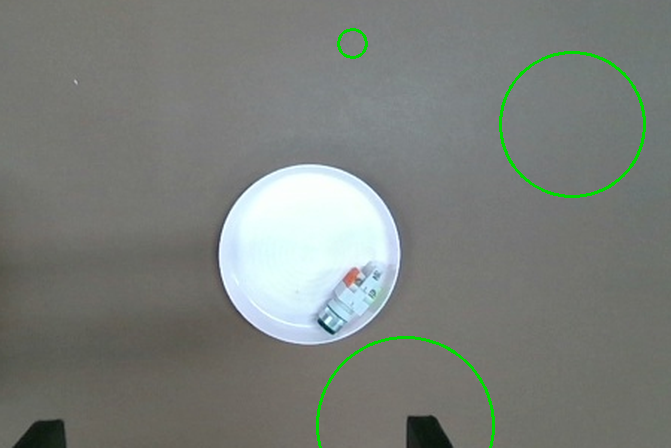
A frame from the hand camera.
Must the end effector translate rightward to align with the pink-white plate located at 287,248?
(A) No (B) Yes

B

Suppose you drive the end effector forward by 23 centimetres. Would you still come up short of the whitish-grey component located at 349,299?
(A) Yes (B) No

A

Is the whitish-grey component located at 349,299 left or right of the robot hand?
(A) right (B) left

A

